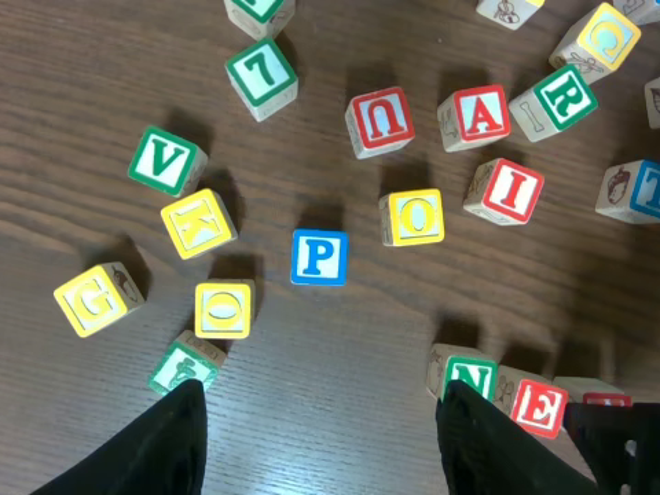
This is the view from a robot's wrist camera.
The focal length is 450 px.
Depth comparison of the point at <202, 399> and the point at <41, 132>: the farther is the point at <41, 132>.
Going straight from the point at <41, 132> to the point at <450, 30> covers 257 millimetres.
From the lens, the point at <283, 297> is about 274 millimetres away.
